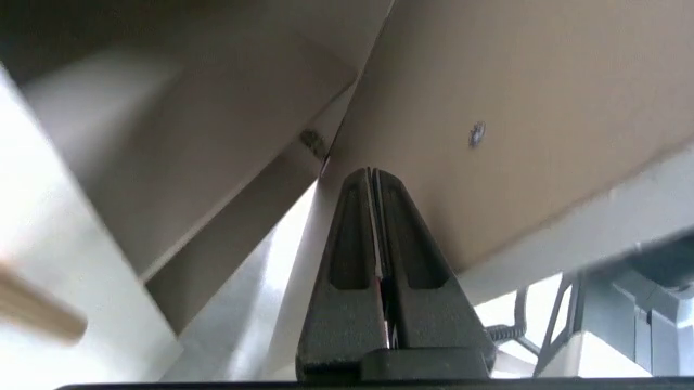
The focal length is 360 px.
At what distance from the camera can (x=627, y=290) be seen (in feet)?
1.214

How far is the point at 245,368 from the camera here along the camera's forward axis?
65.5 cm

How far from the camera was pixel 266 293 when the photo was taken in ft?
2.394

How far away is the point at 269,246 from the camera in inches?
30.33

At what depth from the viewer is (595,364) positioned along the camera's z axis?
324 millimetres

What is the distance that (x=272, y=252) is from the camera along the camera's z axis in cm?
76.9

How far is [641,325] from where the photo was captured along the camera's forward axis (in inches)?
14.25

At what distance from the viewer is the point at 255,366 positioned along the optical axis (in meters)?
0.661

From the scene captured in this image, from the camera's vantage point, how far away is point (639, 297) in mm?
369
